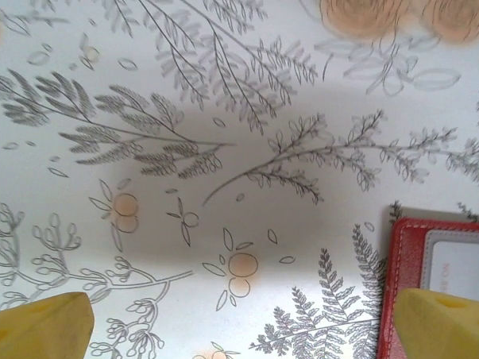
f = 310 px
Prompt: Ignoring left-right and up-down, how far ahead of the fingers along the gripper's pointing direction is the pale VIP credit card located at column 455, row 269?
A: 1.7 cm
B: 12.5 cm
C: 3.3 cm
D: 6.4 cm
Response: C: 3.3 cm

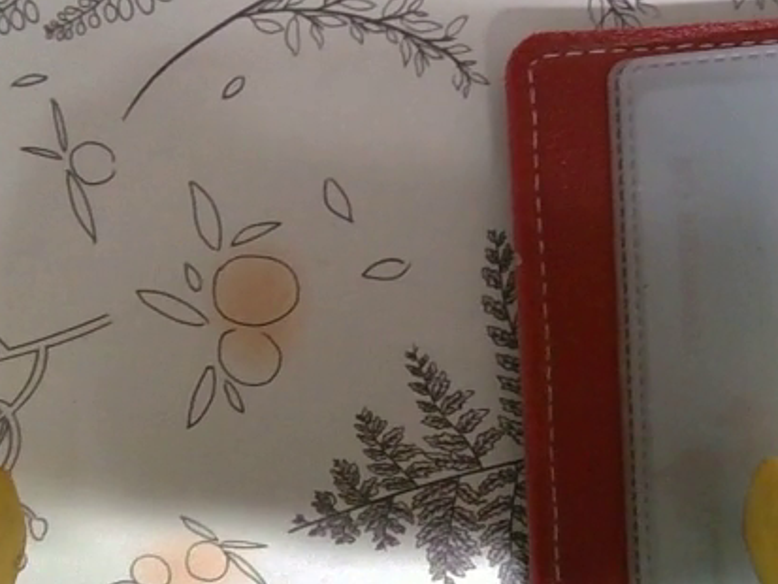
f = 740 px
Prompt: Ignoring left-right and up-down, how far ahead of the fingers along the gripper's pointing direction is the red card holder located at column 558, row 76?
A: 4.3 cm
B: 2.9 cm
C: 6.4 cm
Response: B: 2.9 cm

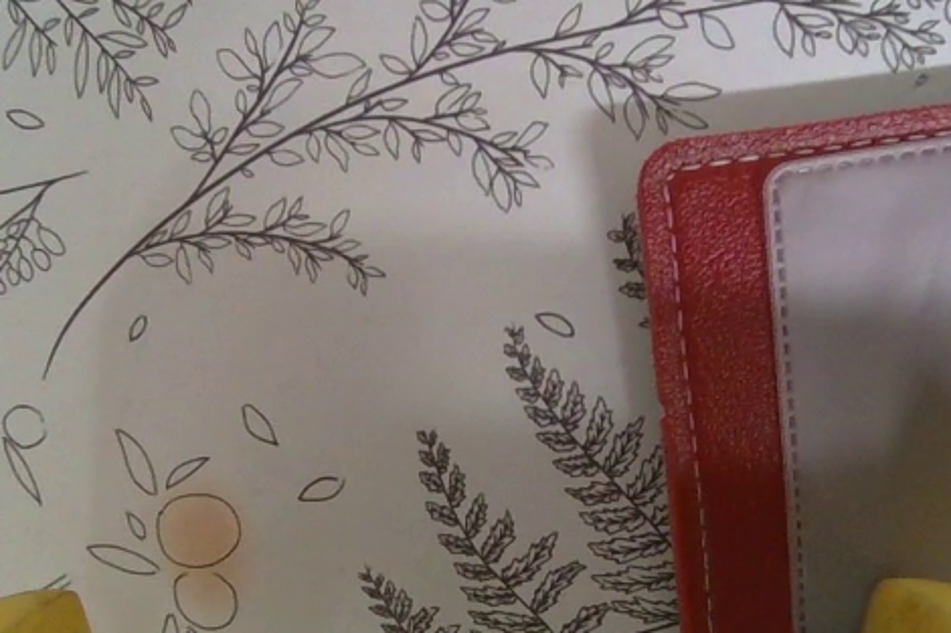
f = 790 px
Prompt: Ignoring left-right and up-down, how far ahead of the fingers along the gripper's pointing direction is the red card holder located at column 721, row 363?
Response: 1.0 cm

